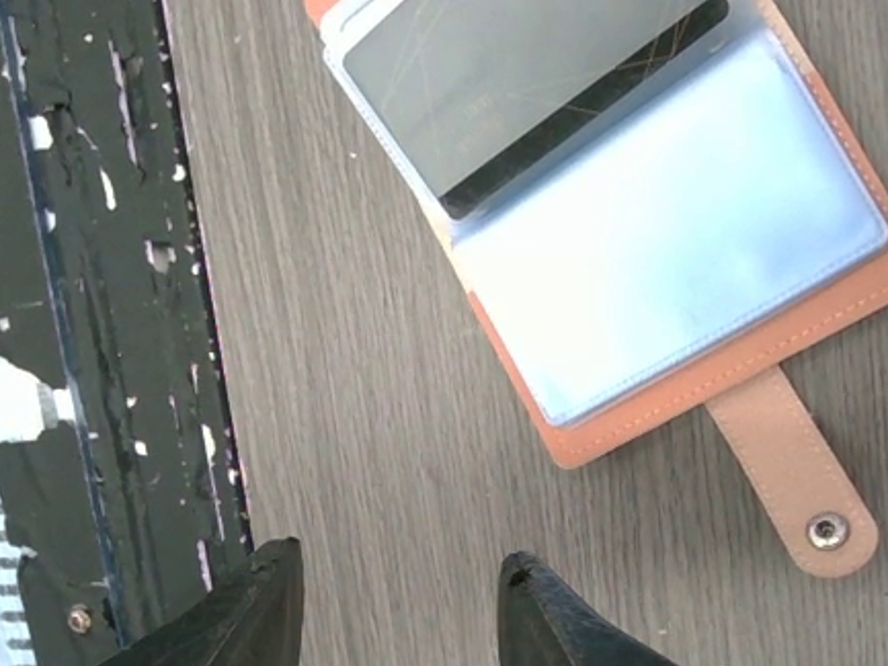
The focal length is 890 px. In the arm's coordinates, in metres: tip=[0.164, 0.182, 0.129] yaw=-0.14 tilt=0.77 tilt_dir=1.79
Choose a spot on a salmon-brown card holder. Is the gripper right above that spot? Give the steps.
Salmon-brown card holder: pixel (589, 93)
Spot straight below the gripper: (538, 459)
Gap right in the picture: about 0.014 m
Gap up in the picture: about 0.098 m
Picture right, in the arm's axes = (cos(yaw), sin(yaw)) = (cos(-0.14), sin(-0.14)) = (0.990, -0.140)
Picture up, in the arm's axes = (-sin(yaw), cos(yaw)) = (0.140, 0.990)
Move = gap right * picture right + gap up * picture up = 0.014 * (0.990, -0.140) + 0.098 * (0.140, 0.990) = (0.028, 0.095) m
New position = tip + move = (0.164, 0.182) + (0.028, 0.095) = (0.192, 0.277) m
Distance to move = sqrt(0.028^2 + 0.095^2) = 0.099 m
Lined up (within 0.02 m)? 0.099 >= 0.02, so no
